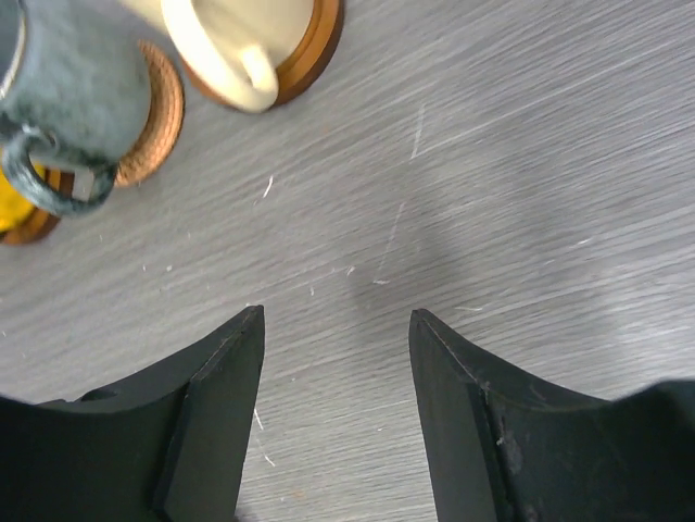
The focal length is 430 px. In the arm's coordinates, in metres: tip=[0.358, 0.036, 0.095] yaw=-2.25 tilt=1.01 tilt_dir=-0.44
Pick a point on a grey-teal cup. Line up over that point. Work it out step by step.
Grey-teal cup: pixel (76, 92)
Going straight down, the gripper lands at: (393, 312)
Error right in the picture: about -0.146 m
Error up in the picture: about 0.114 m
Picture right, in the arm's axes = (cos(yaw), sin(yaw)) = (cos(-2.25), sin(-2.25)) = (-0.628, -0.778)
Picture up, in the arm's axes = (-sin(yaw), cos(yaw)) = (0.778, -0.628)
Move = error right * picture right + error up * picture up = -0.146 * (-0.628, -0.778) + 0.114 * (0.778, -0.628) = (0.180, 0.042) m
New position = tip + move = (0.358, 0.036) + (0.180, 0.042) = (0.538, 0.078) m
Distance to move = sqrt(0.180^2 + 0.042^2) = 0.185 m
Lined up already (within 0.02 m)? 0.185 >= 0.02, so no
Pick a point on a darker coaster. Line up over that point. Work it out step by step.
Darker coaster: pixel (158, 138)
Going straight down, the gripper lands at: (393, 312)
Error right in the picture: about -0.153 m
Error up in the picture: about 0.113 m
Picture right, in the arm's axes = (cos(yaw), sin(yaw)) = (cos(-2.25), sin(-2.25)) = (-0.628, -0.778)
Picture up, in the arm's axes = (-sin(yaw), cos(yaw)) = (0.778, -0.628)
Move = error right * picture right + error up * picture up = -0.153 * (-0.628, -0.778) + 0.113 * (0.778, -0.628) = (0.184, 0.048) m
New position = tip + move = (0.358, 0.036) + (0.184, 0.048) = (0.542, 0.084) m
Distance to move = sqrt(0.184^2 + 0.048^2) = 0.190 m
Lined up already (within 0.02 m)? 0.190 >= 0.02, so no
